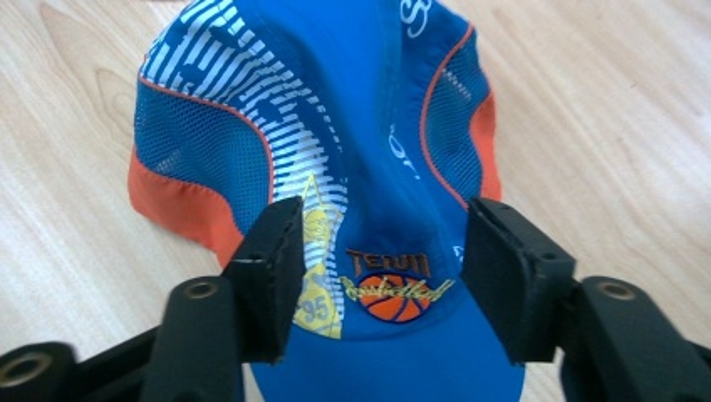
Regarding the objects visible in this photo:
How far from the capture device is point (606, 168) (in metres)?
0.230

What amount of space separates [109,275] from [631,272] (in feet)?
0.990

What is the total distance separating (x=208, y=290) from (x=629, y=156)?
26.6cm

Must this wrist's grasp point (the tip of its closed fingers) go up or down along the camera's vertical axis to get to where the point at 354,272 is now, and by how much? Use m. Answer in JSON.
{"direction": "down", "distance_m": 0.020}

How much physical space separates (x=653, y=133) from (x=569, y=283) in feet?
0.773

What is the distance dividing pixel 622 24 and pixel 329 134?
25.9 cm

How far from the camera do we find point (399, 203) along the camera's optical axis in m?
0.110

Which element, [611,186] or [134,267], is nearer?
[134,267]

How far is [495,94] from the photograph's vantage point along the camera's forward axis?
9.21 inches

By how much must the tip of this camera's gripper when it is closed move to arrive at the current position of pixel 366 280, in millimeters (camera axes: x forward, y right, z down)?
(25, -5, 24)

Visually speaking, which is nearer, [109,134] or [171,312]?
[171,312]

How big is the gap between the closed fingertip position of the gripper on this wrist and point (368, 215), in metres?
0.006

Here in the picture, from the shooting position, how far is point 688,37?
0.831ft

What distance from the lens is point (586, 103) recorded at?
0.780 feet

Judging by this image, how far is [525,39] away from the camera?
0.244 m

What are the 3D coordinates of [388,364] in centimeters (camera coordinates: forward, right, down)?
(16.5, 1.5, 7.5)

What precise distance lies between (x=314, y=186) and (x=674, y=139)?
0.821 feet

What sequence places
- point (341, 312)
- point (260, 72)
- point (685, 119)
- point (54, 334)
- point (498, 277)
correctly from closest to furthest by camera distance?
1. point (498, 277)
2. point (260, 72)
3. point (341, 312)
4. point (54, 334)
5. point (685, 119)

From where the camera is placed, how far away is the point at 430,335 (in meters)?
0.163

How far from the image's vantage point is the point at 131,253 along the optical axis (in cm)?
20.0

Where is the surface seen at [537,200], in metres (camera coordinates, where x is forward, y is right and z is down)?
(0.223, 0.112, 0.000)

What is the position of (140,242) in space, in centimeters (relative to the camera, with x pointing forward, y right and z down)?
(20.2, -12.0, 2.3)

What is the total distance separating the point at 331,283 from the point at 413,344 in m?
0.052

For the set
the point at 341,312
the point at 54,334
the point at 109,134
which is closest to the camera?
the point at 341,312

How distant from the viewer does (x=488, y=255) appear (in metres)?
0.086

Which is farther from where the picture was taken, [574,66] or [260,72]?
[574,66]

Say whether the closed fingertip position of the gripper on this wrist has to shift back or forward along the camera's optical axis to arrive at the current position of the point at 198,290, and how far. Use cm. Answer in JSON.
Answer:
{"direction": "back", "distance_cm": 4.5}
